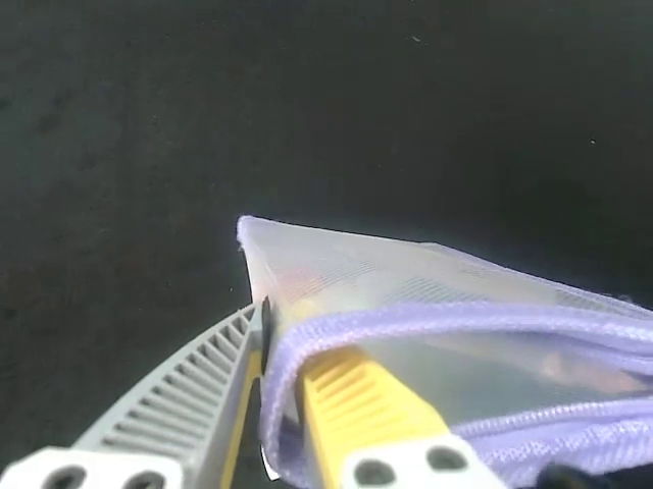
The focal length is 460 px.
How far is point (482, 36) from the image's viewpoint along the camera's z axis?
0.360 meters

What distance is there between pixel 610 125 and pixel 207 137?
30.1cm

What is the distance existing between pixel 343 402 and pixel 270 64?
1.025 feet

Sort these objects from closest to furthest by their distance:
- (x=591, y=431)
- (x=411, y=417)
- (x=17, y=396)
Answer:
(x=411, y=417) < (x=591, y=431) < (x=17, y=396)

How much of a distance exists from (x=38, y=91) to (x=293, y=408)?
0.348 meters

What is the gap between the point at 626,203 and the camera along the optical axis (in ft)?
1.099

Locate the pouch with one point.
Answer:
(408, 295)

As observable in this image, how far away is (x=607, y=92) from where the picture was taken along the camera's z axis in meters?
0.354

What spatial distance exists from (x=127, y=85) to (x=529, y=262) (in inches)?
12.53

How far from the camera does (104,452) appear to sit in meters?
0.075

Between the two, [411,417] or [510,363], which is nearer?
[411,417]

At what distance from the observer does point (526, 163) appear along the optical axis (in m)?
0.340

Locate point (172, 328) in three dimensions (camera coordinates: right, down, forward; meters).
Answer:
(-0.101, 0.055, 0.307)

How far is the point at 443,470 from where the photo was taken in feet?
0.248

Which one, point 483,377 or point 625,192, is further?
point 625,192

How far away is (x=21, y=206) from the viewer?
321mm

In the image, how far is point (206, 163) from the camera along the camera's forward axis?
332mm

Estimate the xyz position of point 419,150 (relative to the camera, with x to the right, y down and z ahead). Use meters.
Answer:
(0.069, -0.070, 0.339)
